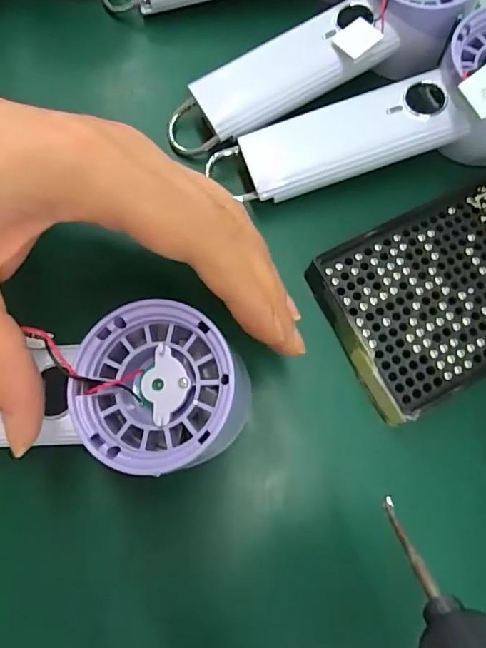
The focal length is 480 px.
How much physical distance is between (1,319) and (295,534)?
0.598 ft

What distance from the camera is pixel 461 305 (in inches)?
9.57

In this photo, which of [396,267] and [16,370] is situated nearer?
[16,370]

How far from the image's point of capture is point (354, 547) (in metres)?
0.254

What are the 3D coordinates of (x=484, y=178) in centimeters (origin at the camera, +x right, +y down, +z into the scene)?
(13.5, -8.1, 26.0)

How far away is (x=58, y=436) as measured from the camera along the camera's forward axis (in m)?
0.203

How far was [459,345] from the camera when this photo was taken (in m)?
0.238

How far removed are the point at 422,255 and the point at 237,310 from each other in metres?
0.128

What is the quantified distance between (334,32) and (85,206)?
0.623ft

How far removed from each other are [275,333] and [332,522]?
133 mm

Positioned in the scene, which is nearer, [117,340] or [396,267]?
[117,340]

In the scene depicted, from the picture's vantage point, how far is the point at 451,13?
233mm

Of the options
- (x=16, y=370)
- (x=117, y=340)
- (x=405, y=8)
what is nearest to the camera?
(x=16, y=370)

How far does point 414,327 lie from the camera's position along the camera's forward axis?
240mm

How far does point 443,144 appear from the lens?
9.97 inches

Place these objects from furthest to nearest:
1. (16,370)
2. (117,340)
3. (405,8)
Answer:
(405,8)
(117,340)
(16,370)

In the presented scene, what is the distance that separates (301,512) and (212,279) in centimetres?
15.6

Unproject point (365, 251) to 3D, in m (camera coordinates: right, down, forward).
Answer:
(0.064, -0.039, 0.250)

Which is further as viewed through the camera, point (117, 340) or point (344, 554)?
point (344, 554)

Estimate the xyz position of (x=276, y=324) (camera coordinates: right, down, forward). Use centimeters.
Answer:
(1.2, 0.0, 17.4)

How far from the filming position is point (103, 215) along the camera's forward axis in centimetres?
14.9

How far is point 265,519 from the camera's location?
26.4 centimetres
